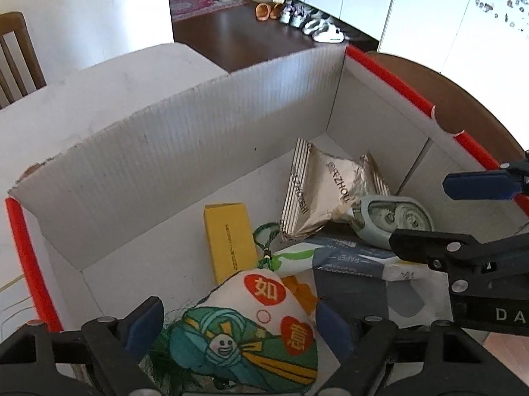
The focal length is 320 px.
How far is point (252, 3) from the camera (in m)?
2.169
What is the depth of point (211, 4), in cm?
214.6
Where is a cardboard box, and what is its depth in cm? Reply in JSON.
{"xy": [108, 219], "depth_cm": 22.2}
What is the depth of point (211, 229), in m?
0.227
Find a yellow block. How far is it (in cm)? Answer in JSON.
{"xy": [227, 224], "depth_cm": 22.8}
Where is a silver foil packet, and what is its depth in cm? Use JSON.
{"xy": [326, 184], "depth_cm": 24.0}
